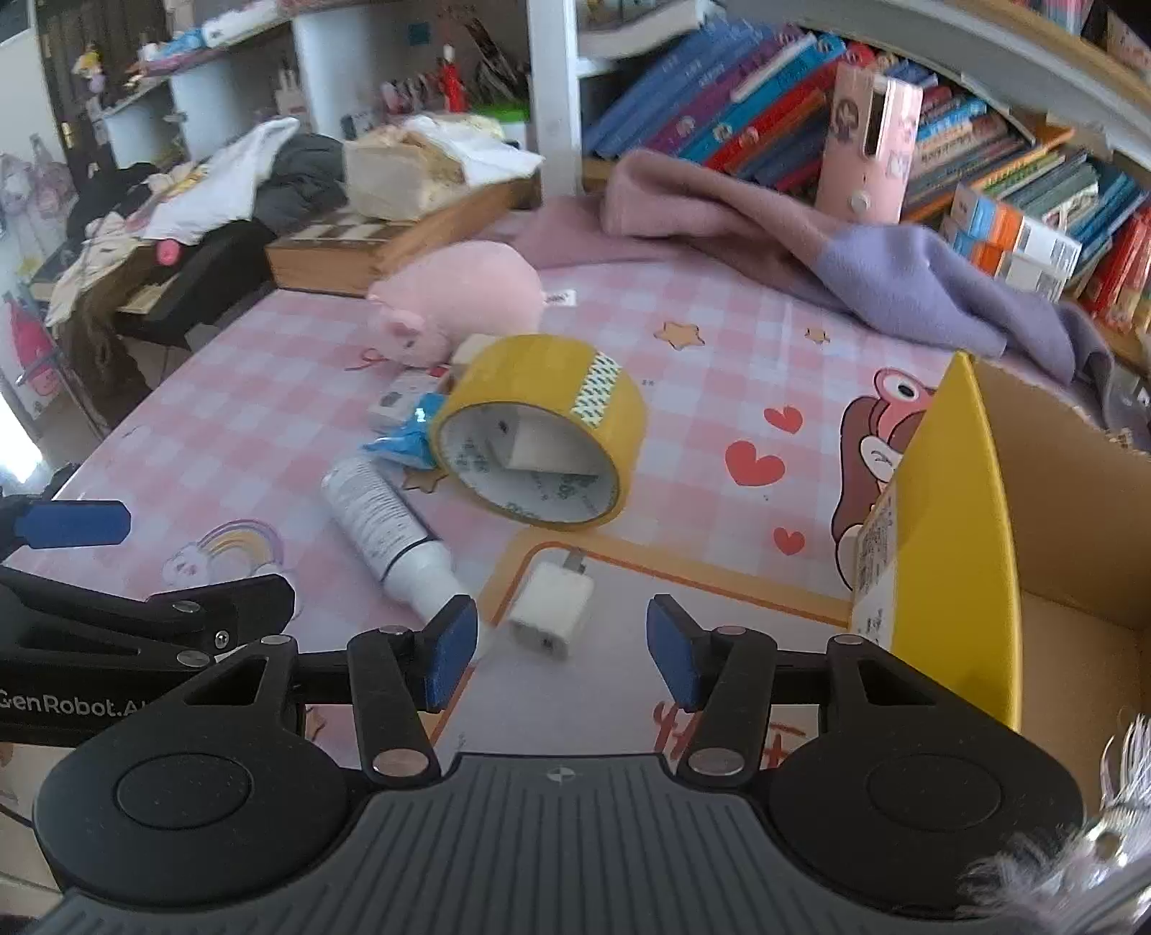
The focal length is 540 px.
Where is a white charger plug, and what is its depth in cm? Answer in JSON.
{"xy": [551, 608], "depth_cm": 20.5}
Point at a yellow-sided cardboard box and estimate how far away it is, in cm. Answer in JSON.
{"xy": [965, 547], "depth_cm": 12.8}
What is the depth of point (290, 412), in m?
0.331
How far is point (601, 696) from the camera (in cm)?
20.4
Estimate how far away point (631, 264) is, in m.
0.441
